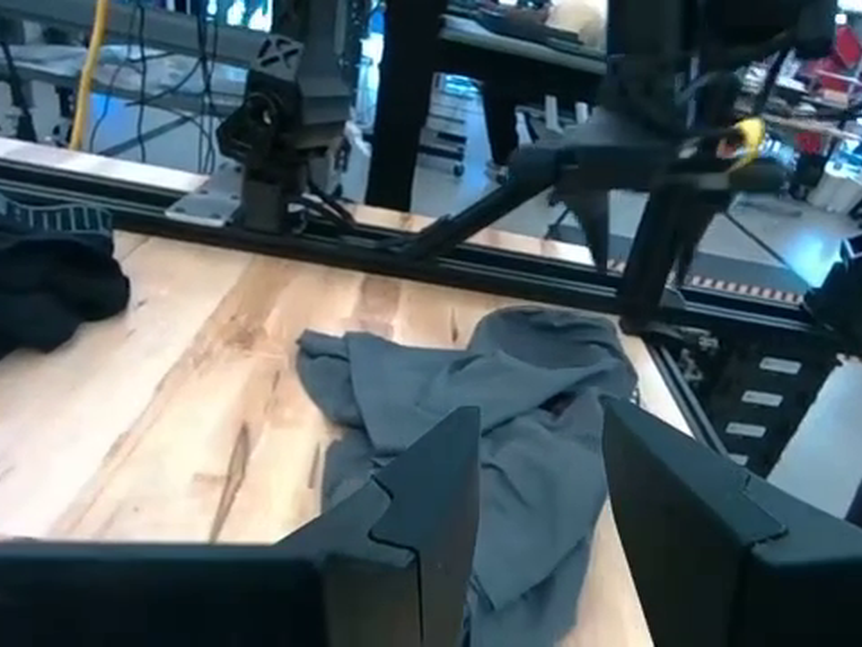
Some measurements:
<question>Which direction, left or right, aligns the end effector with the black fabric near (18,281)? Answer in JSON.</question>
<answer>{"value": "left"}</answer>
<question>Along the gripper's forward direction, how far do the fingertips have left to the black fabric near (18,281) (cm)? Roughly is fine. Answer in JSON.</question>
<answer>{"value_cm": 24}</answer>
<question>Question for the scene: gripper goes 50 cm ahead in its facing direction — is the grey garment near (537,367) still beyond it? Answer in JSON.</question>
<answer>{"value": false}</answer>
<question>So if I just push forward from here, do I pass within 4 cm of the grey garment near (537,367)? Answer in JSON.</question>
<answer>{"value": false}</answer>
